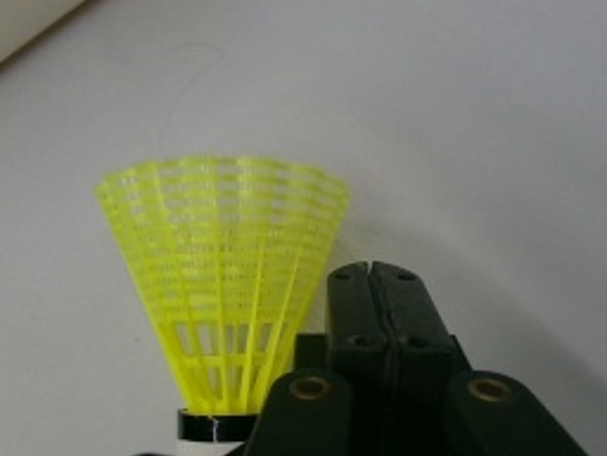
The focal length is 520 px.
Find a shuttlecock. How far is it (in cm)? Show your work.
Pixel: (224, 290)
Endpoints: (144, 309), (340, 230)
Size in the image = √((340 − 144)² + (309 − 230)²) = 211 px
Actual size ≈ 5.1 cm
Distance from the camera = focal length × actual size ÷ size in the image = 520 × 5.1 ÷ 211 = 12.6 cm
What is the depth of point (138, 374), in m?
0.157
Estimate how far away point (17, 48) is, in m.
0.229
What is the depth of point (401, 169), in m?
0.164
